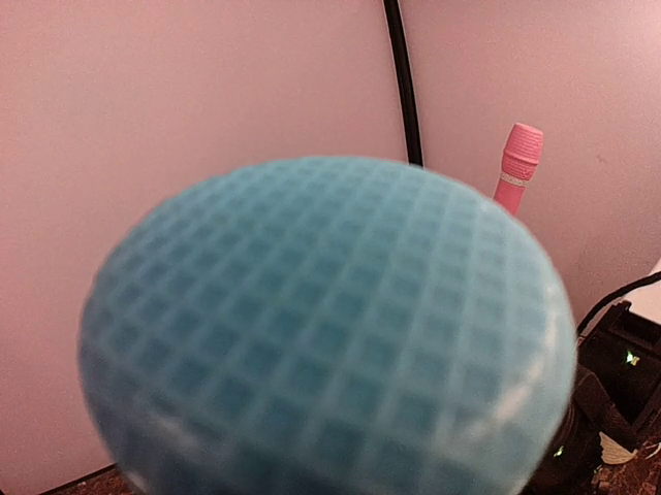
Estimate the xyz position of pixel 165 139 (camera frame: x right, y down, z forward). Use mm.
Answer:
(-257, -181, 527)

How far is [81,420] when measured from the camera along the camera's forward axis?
1.538 feet

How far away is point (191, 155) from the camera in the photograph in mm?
562

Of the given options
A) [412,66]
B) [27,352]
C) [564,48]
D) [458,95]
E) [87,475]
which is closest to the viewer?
[27,352]

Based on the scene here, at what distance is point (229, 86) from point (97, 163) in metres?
0.271

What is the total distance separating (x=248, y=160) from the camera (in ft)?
2.079

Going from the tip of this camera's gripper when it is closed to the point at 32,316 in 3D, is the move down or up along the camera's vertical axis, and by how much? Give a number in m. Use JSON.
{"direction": "down", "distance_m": 0.050}

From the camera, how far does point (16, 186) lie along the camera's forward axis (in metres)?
0.380

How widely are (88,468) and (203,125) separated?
672 mm

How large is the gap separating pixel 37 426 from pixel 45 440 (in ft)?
0.108

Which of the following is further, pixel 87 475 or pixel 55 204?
pixel 87 475

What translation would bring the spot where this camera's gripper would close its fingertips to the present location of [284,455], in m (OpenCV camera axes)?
(-0.007, -0.026, -0.051)

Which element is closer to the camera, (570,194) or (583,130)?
(583,130)

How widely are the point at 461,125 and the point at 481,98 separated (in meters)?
0.095

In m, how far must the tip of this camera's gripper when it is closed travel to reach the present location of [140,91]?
0.577

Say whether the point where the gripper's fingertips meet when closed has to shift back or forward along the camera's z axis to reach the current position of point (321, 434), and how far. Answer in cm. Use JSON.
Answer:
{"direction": "back", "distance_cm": 4.9}

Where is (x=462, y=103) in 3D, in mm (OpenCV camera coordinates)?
(358, -371, 803)

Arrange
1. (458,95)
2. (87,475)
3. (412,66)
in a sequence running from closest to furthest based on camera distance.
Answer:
1. (87,475)
2. (458,95)
3. (412,66)

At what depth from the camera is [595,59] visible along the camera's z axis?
509mm

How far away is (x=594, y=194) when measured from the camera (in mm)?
612

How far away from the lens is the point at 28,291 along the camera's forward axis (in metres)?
0.410

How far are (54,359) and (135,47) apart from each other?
0.522 metres

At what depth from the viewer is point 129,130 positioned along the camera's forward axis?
48.5 cm

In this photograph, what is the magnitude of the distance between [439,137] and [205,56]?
2.075 feet

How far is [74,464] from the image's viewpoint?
0.454 metres

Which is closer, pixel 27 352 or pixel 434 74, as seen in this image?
pixel 27 352

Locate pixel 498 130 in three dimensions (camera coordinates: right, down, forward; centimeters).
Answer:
(42.8, -28.8, 75.3)
